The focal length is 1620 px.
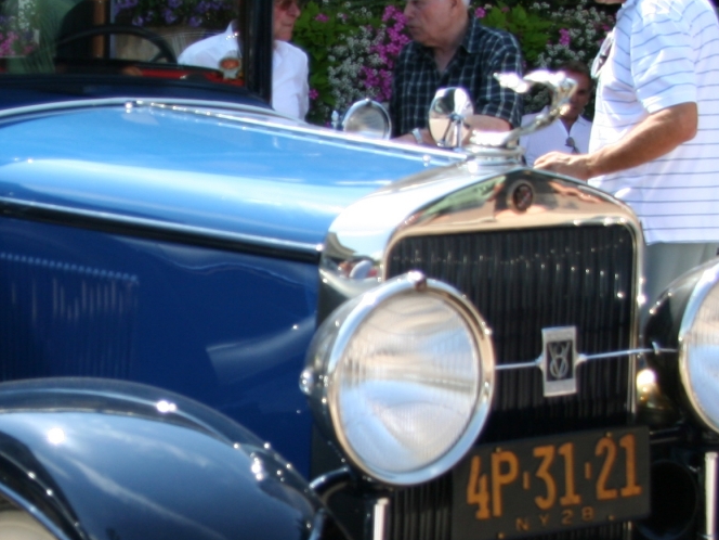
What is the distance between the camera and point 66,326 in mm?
2732

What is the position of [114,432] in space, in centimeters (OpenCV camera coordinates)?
(-31, 21, 205)

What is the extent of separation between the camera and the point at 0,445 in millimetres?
2055

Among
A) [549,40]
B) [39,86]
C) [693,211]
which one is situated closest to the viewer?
[39,86]

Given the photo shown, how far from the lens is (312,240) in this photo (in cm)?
235

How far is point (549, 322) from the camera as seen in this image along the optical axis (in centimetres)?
240

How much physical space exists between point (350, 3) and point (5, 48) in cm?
491

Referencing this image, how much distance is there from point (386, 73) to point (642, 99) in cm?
402

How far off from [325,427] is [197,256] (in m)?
0.54

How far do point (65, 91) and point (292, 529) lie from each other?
1.66 m

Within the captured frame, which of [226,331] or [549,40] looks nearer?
[226,331]

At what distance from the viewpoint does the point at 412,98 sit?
16.4 ft

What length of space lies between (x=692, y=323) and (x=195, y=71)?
5.15 ft

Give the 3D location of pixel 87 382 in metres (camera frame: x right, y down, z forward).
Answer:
(-0.38, 0.16, 2.23)

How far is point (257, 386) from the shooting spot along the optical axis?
8.05 ft

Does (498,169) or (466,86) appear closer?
(498,169)

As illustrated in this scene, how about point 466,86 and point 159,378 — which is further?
point 466,86

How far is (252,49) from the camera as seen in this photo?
376 cm

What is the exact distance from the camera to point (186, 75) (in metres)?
3.61

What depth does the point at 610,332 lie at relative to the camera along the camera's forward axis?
2.47 m

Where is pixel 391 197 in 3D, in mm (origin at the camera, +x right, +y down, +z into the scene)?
(43, -100, 2299)

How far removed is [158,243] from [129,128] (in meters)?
0.53

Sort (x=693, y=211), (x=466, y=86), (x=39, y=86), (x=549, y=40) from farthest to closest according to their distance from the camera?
(x=549, y=40) → (x=466, y=86) → (x=693, y=211) → (x=39, y=86)
